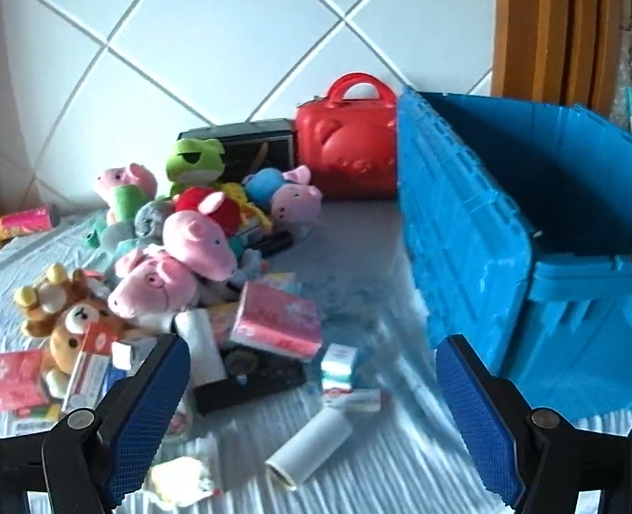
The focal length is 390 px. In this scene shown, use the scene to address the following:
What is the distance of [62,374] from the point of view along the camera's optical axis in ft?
1.462

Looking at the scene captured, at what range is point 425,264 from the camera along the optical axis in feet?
1.568

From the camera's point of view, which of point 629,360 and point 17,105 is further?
point 17,105

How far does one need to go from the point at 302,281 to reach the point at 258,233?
0.471ft

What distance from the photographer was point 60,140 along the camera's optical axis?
83.4 cm

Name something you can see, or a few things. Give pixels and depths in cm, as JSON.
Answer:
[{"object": "white roll", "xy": [309, 450], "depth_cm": 38.1}, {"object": "red case", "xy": [347, 147], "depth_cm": 82.9}]

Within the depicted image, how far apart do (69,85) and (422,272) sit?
0.919 meters

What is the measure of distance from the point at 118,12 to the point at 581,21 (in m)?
1.254

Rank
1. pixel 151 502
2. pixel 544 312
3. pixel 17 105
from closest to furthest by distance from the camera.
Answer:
pixel 544 312 → pixel 151 502 → pixel 17 105

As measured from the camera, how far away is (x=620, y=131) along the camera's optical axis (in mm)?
504

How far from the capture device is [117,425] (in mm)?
72

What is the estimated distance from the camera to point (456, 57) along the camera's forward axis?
94.1 centimetres

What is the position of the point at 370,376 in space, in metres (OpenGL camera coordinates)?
(0.074, -0.162, -0.510)

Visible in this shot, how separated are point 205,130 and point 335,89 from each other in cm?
33.0

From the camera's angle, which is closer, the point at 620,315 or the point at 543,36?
the point at 620,315

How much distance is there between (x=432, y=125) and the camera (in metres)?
0.462

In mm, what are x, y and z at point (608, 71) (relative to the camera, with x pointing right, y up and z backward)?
(955, 580, -886)

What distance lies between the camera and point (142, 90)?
0.826 metres
